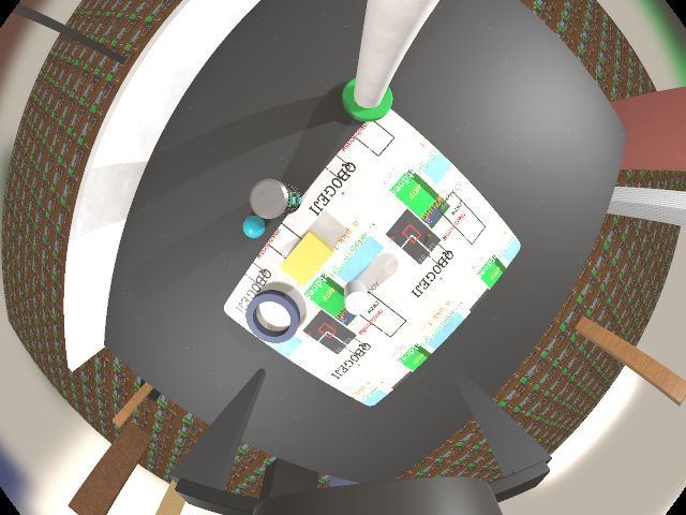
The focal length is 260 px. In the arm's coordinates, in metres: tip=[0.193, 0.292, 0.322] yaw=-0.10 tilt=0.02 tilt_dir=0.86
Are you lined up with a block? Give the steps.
Block: at (307, 258)
Where the gripper would land: (344, 249)
Error right in the picture ≈ -0.064 m
Error up in the picture ≈ -0.007 m
Picture right, in the arm's axes = (cos(yaw), sin(yaw)) = (cos(-0.10), sin(-0.10)) = (0.995, -0.100)
Picture up, in the arm's axes = (-sin(yaw), cos(yaw)) = (0.100, 0.995)
Move = error right × picture right + error up × picture up = -0.064 × (0.995, -0.100) + (-0.007) × (0.100, 0.995) = (-0.064, -0.001) m
New position = tip + move = (0.193, 0.292) + (-0.064, -0.001) = (0.129, 0.291) m
Distance to move = √((-0.064)² + (-0.001)²) = 0.064 m
Lined up (within 0.02 m)? 0.064 ≥ 0.02, so no
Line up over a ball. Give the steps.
Ball: at (253, 226)
Where the gripper would land: (344, 249)
Error right in the picture ≈ -0.156 m
Error up in the picture ≈ 0.046 m
Picture right, in the arm's axes = (cos(yaw), sin(yaw)) = (cos(-0.10), sin(-0.10)) = (0.995, -0.100)
Picture up, in the arm's axes = (-sin(yaw), cos(yaw)) = (0.100, 0.995)
Move = error right × picture right + error up × picture up = -0.156 × (0.995, -0.100) + 0.046 × (0.100, 0.995) = (-0.151, 0.061) m
New position = tip + move = (0.193, 0.292) + (-0.151, 0.061) = (0.042, 0.353) m
Distance to move = √((-0.151)² + 0.061²) = 0.163 m
Lined up to begin with (within 0.02 m)? 0.163 ≥ 0.02, so no
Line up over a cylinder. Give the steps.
Cylinder: at (356, 297)
Where the gripper would land: (344, 249)
Error right in the picture ≈ 0.019 m
Error up in the picture ≈ -0.068 m
Picture right, in the arm's axes = (cos(yaw), sin(yaw)) = (cos(-0.10), sin(-0.10)) = (0.995, -0.100)
Picture up, in the arm's axes = (-sin(yaw), cos(yaw)) = (0.100, 0.995)
Move = error right × picture right + error up × picture up = 0.019 × (0.995, -0.100) + (-0.068) × (0.100, 0.995) = (0.012, -0.070) m
New position = tip + move = (0.193, 0.292) + (0.012, -0.070) = (0.205, 0.222) m
Distance to move = √(0.012² + (-0.070)²) = 0.071 m
Lined up to begin with (within 0.02 m)? 0.071 ≥ 0.02, so no
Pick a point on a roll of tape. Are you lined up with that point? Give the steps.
Roll of tape: at (266, 332)
Where the gripper would land: (344, 249)
Error right in the picture ≈ -0.156 m
Error up in the picture ≈ -0.166 m
Picture right, in the arm's axes = (cos(yaw), sin(yaw)) = (cos(-0.10), sin(-0.10)) = (0.995, -0.100)
Picture up, in the arm's axes = (-sin(yaw), cos(yaw)) = (0.100, 0.995)
Move = error right × picture right + error up × picture up = -0.156 × (0.995, -0.100) + (-0.166) × (0.100, 0.995) = (-0.172, -0.150) m
New position = tip + move = (0.193, 0.292) + (-0.172, -0.150) = (0.021, 0.142) m
Distance to move = √((-0.172)² + (-0.150)²) = 0.228 m
Lined up (within 0.02 m)? 0.228 ≥ 0.02, so no
